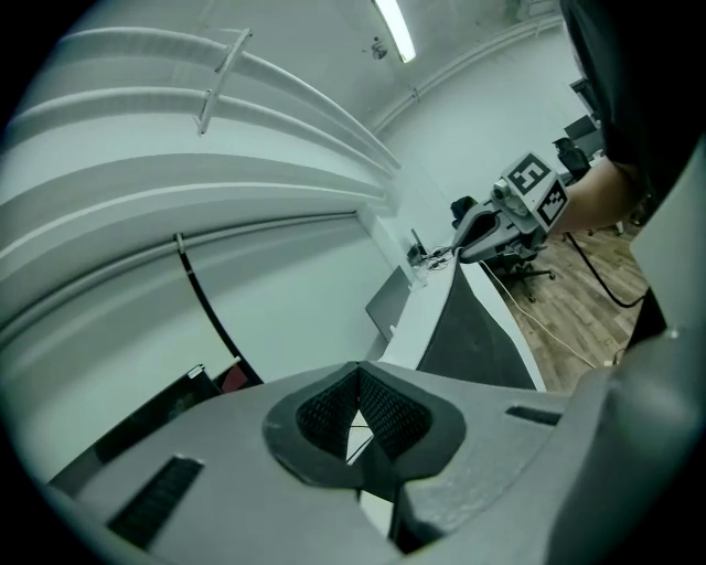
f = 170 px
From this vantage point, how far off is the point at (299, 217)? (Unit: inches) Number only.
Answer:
47.2
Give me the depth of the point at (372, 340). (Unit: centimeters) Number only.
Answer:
116.4
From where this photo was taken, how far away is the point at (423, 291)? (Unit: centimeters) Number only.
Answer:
123.8
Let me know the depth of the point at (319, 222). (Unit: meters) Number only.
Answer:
1.388
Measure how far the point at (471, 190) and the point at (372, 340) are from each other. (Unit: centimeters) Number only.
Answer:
246.2
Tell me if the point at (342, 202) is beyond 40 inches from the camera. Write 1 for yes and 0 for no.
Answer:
1
